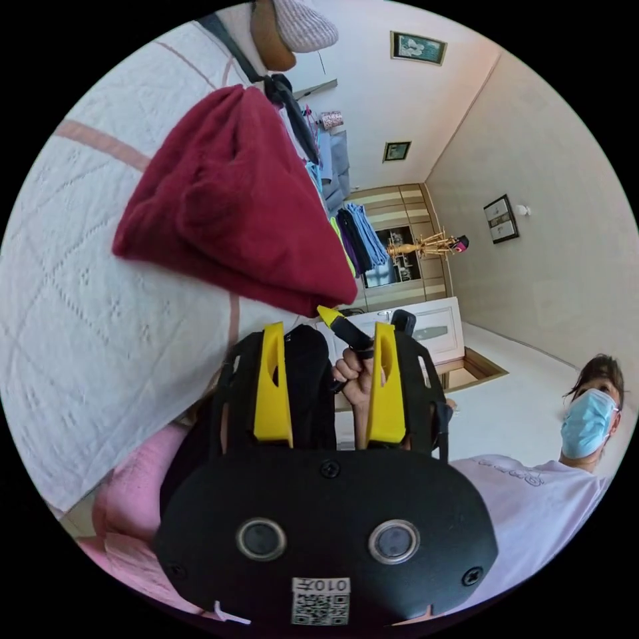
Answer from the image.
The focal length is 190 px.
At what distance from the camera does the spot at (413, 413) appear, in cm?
about 6.7 cm

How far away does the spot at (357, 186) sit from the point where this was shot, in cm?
about 375.6 cm

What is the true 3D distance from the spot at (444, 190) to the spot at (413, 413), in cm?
about 493.1 cm

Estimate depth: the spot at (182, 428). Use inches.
about 8.9 in

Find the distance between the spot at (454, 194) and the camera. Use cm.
about 267.1 cm

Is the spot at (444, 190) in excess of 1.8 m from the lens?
yes

